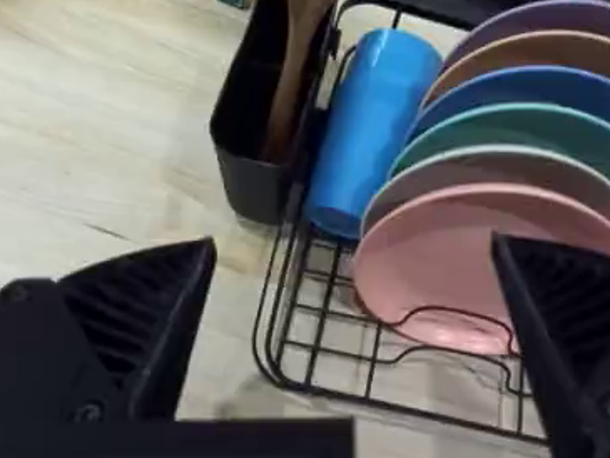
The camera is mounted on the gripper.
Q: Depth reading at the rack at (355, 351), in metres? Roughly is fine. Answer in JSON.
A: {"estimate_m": 0.45}
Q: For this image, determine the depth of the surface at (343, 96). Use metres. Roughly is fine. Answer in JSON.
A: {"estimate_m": 0.44}
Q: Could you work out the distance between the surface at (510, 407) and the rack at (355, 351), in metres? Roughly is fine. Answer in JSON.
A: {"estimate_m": 0.12}
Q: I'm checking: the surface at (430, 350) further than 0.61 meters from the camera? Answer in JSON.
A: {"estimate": false}
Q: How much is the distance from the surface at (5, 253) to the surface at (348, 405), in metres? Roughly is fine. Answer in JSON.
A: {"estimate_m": 0.27}
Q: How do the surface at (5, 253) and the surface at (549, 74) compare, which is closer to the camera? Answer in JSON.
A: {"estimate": "surface at (549, 74)"}
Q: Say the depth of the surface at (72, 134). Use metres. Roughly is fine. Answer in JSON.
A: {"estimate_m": 0.49}
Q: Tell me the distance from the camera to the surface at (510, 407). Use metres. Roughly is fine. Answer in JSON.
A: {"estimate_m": 0.45}
